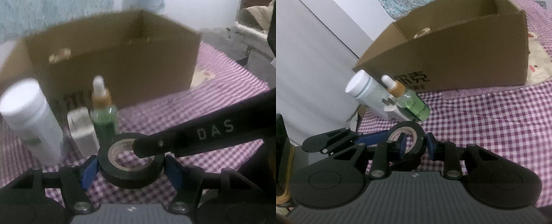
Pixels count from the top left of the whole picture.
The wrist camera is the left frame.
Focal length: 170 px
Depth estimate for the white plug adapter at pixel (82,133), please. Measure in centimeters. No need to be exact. 17
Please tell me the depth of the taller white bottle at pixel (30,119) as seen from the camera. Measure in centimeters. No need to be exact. 14
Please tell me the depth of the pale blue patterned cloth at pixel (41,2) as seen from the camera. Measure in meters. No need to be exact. 0.92
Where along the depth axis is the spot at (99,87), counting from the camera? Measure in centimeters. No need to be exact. 16
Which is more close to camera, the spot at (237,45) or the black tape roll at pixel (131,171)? black tape roll at pixel (131,171)
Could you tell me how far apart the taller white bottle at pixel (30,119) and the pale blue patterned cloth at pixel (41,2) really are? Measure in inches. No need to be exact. 53
